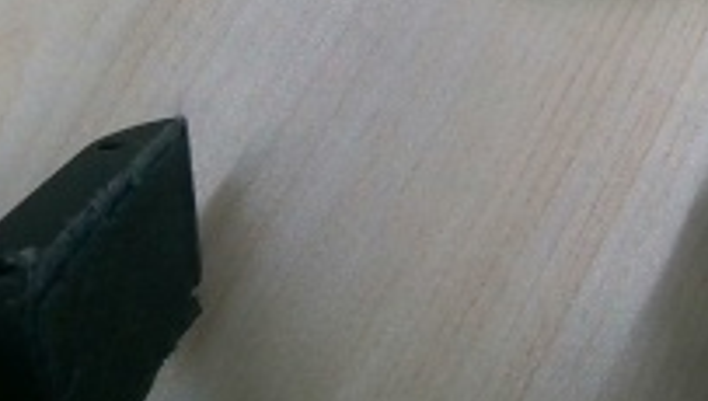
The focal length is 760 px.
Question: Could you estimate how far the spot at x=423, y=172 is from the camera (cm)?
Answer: Maybe 11 cm.

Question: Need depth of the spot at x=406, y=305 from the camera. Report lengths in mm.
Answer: I'd say 104 mm.

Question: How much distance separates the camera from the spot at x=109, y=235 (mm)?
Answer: Looks like 73 mm.

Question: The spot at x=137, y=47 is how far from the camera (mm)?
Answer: The camera is 116 mm from the spot at x=137, y=47.

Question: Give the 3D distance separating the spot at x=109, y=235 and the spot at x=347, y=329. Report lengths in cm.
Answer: ~4 cm

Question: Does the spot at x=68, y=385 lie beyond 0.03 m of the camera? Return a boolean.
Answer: True

